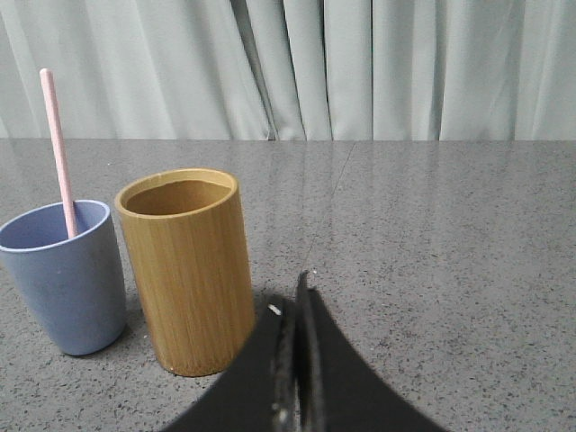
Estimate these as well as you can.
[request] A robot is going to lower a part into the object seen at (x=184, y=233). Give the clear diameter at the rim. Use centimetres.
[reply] 7.7 centimeters.
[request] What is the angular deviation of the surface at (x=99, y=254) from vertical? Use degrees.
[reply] 6 deg.
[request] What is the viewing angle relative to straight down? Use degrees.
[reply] 63 deg.
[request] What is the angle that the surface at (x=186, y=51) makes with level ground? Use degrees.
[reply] 87 deg.
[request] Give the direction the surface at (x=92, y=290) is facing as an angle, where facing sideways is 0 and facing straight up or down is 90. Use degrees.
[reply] 8 deg.
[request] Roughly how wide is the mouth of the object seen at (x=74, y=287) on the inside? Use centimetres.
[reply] 7.4 centimeters.
